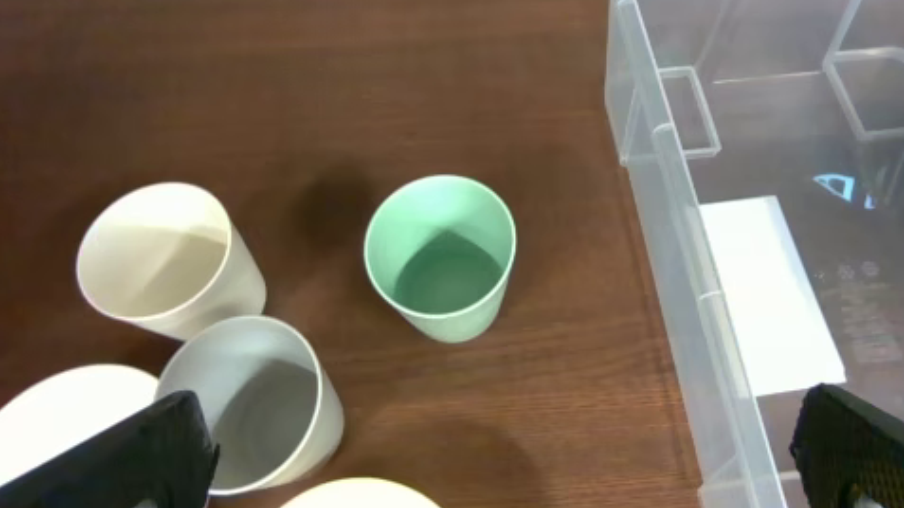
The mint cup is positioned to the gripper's left.
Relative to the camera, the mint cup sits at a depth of 15 inches.
